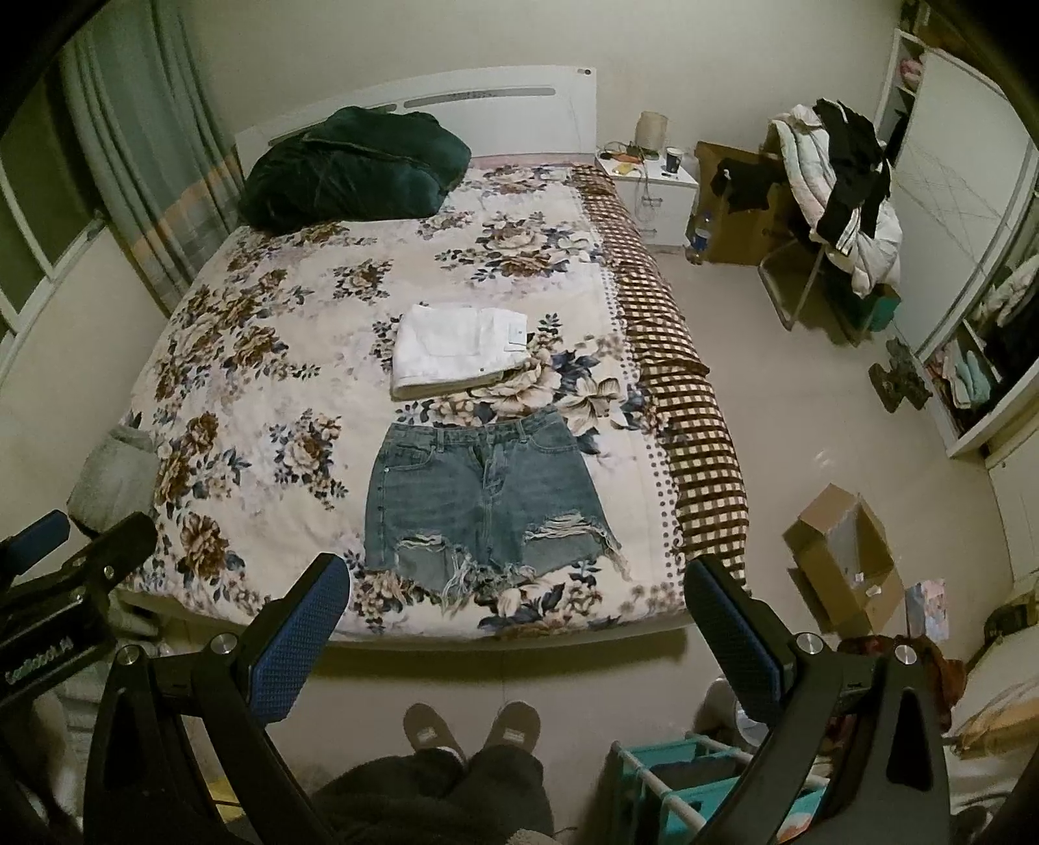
Looking at this image, is the folded white garment at <458, 348> too wide for a gripper whose fingers open to 600 mm?
No
Is it left or right that the open cardboard box at <845, 559> needs to move in order to be horizontally centred in the image?
left
Pick the folded white garment at <458, 348> as your reference: is the open cardboard box at <845, 559> to the left or to the right in the frame?
right
To head to the folded white garment at <458, 348>, should the open cardboard box at <845, 559> move down or up in the image?
up
